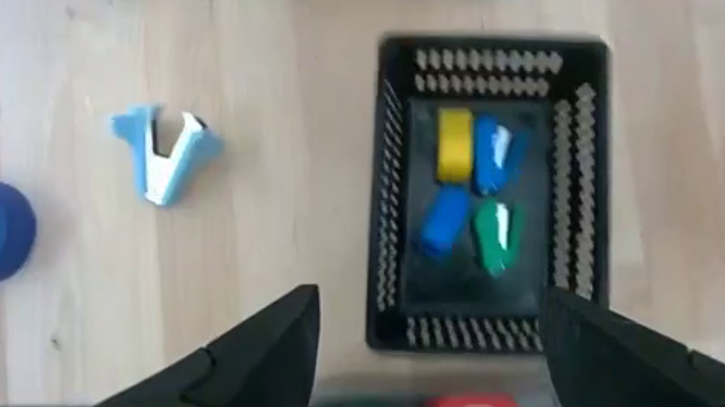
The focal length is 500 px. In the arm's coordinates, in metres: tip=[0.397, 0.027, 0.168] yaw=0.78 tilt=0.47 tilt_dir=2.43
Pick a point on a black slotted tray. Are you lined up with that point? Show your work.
Black slotted tray: pixel (443, 309)
Spot straight below the gripper: (420, 287)
Offset right in the image: about 0.012 m
Offset up in the image: about -0.012 m
Image right, in the arm's axes = (cos(yaw), sin(yaw)) = (cos(0.78), sin(0.78)) = (0.711, 0.703)
Image up, in the arm's axes = (-sin(yaw), cos(yaw)) = (-0.703, 0.711)
Move = offset right * image right + offset up * image up = 0.012 * (0.711, 0.703) + (-0.012) * (-0.703, 0.711) = (0.017, 0.000) m
Target = tip + move = (0.397, 0.027) + (0.017, 0.000) = (0.414, 0.027) m
Length of the move = sqrt(0.017^2 + 0.000^2) = 0.017 m
Lined up (within 0.02 m)? 0.017 < 0.02, so yes
